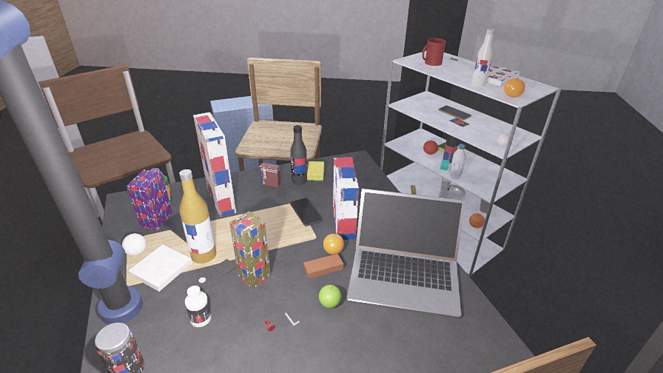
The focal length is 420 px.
Report the depth value at the ball at (x=134, y=244).
=> Approx. 1.23 meters
Depth-wise, the jar at (x=119, y=349) or the bottle at (x=197, y=307): which comes first?
=> The jar
How distant is the bottle at (x=197, y=307) from the ball at (x=134, y=244)?
=> Approx. 0.35 meters
Find out if the surface at (x=482, y=177) is farther than 3 meters from the camera
=> No
